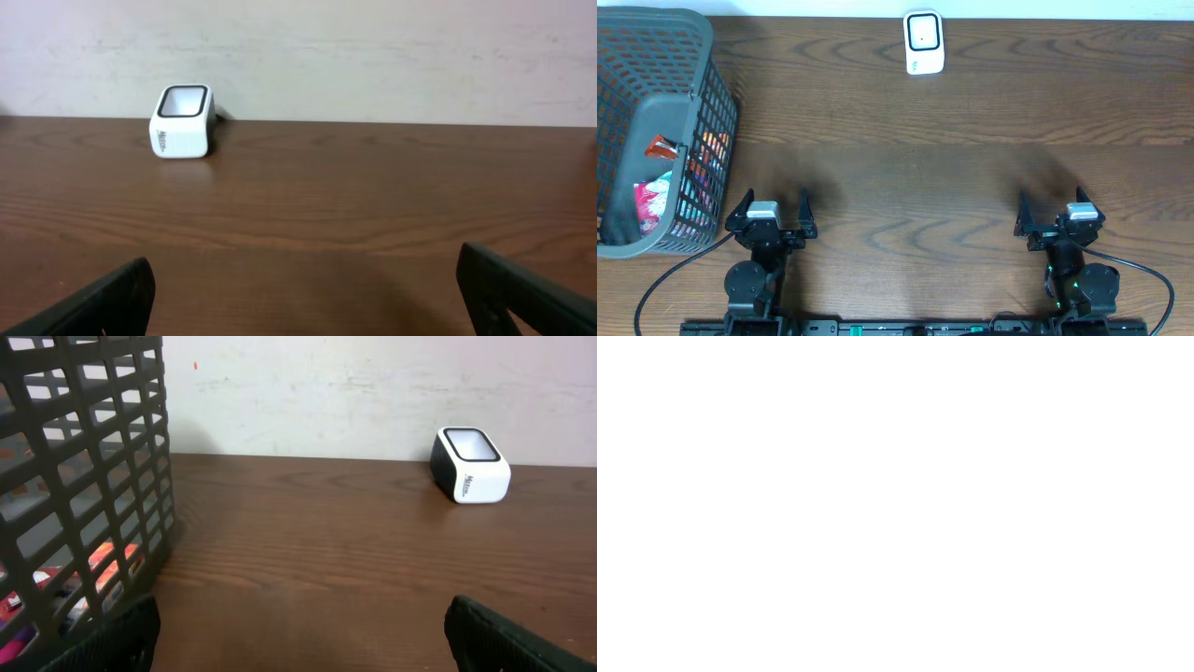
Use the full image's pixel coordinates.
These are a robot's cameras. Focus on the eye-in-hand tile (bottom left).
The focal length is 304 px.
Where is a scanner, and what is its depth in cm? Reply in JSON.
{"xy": [472, 466], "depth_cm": 44.6}
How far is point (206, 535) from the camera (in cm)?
39.2
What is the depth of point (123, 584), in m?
0.26
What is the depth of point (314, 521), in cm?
42.3
